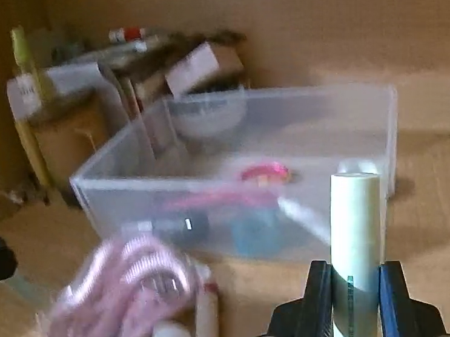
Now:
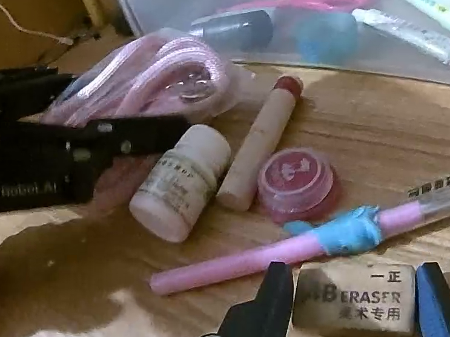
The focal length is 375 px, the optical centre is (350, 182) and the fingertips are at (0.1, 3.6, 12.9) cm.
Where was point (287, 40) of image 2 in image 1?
[223, 234]
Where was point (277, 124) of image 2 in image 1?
[212, 319]
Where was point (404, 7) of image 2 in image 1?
[317, 197]
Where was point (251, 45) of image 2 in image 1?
[193, 239]
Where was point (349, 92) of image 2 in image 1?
[278, 283]
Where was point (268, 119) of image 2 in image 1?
[205, 316]
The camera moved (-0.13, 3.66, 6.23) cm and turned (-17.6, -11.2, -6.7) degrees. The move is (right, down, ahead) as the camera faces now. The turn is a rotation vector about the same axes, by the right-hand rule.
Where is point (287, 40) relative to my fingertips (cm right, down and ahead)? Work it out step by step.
In image 1: (223, 234)
Lens distortion: too large to triangulate
Estimated depth ≈ 21.2 cm
Right of the camera ≈ -3.8 cm
Down from the camera ≈ -8.6 cm
From the fingertips = (right, down, depth) - fingertips = (-3.8, -8.6, 21.2) - (0.1, 3.6, 12.9) = (-3.9, -12.2, 8.3) cm
If I closed now, would that point be between the fingertips? no
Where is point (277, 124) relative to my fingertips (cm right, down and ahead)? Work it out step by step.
In image 1: (212, 319)
Lens distortion: too large to triangulate
Estimated depth ≈ 17.7 cm
Right of the camera = (x - centre x) · depth / focal length = (277 - 350) · 17.7 / 375 = -3.4 cm
Down from the camera = (y - centre y) · depth / focal length = (124 - 182) · 17.7 / 375 = -2.7 cm
From the fingertips = (right, down, depth) - fingertips = (-3.4, -2.7, 17.7) - (0.1, 3.6, 12.9) = (-3.5, -6.3, 4.8) cm
If I closed now, would that point be between the fingertips? no
